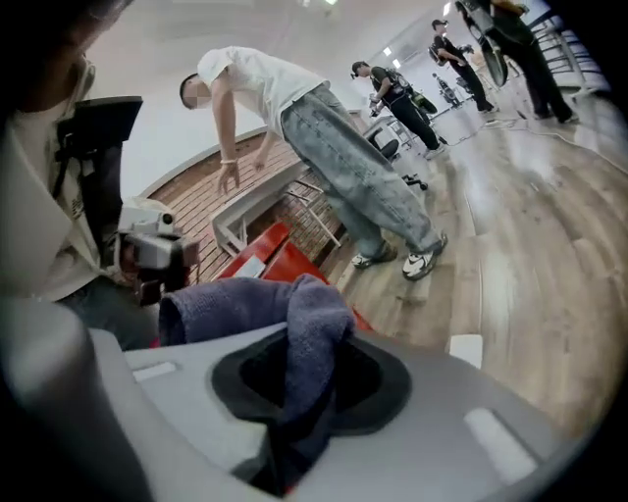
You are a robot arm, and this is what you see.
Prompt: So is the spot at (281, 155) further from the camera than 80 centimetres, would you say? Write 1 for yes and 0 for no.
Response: 1

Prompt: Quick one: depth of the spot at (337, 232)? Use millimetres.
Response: 1643 millimetres

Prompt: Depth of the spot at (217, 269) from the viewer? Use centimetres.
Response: 96 centimetres

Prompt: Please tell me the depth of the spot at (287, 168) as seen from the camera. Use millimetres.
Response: 733 millimetres

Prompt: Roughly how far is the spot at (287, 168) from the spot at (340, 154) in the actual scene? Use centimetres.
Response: 39 centimetres

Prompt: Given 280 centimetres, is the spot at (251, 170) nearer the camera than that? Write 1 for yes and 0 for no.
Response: 1

